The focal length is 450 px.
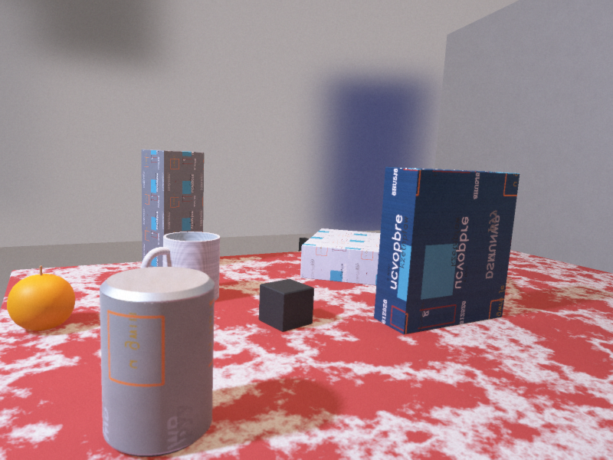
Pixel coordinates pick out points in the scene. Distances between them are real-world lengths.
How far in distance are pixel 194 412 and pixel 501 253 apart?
0.436 metres

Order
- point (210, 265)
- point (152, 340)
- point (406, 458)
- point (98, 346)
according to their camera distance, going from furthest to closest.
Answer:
1. point (210, 265)
2. point (98, 346)
3. point (406, 458)
4. point (152, 340)

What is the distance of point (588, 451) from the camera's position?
1.052 feet

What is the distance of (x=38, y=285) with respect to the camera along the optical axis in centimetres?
46.3

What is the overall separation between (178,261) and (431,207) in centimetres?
31.6

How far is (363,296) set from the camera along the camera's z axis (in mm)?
661

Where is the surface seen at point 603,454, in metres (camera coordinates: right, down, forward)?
(0.210, 0.158, 0.319)

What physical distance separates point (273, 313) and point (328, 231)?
37.9 centimetres

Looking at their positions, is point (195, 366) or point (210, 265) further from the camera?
point (210, 265)

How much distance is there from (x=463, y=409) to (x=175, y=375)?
0.232 meters

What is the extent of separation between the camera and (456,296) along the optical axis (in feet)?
1.808

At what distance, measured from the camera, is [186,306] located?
0.282 m

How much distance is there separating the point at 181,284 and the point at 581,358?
430 millimetres

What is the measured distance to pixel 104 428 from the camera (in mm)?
300

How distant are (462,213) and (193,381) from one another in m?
0.370

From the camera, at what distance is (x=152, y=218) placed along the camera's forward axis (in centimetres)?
73.1

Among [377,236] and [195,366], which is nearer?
[195,366]

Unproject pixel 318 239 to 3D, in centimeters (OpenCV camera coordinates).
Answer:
(2.1, 1.7, 79.0)

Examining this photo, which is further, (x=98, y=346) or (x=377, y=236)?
(x=377, y=236)

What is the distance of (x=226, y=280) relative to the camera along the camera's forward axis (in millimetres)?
704

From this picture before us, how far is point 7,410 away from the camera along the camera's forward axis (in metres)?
0.335

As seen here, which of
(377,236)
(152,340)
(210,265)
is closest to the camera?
(152,340)

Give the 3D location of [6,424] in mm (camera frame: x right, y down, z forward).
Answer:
(-212, 137, 319)
